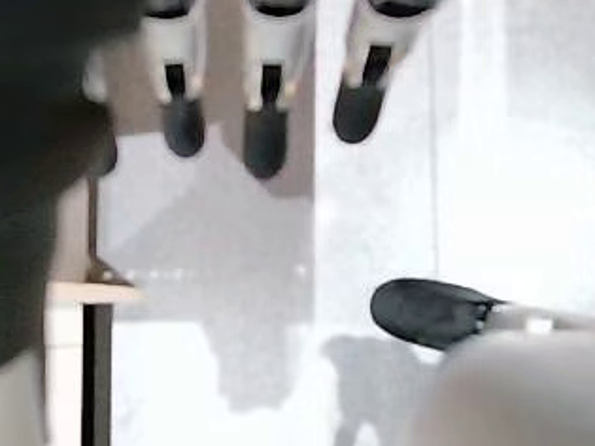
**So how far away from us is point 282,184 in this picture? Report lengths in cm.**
Point 282,184 sits about 68.6 centimeters away.

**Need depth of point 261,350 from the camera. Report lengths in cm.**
64.8 centimeters.

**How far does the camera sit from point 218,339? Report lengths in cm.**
About 66.1 centimeters.

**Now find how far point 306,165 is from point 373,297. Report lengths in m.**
I get 0.168 meters.

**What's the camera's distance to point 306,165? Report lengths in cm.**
Close to 68.5 centimeters.

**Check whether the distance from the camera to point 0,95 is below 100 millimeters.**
yes

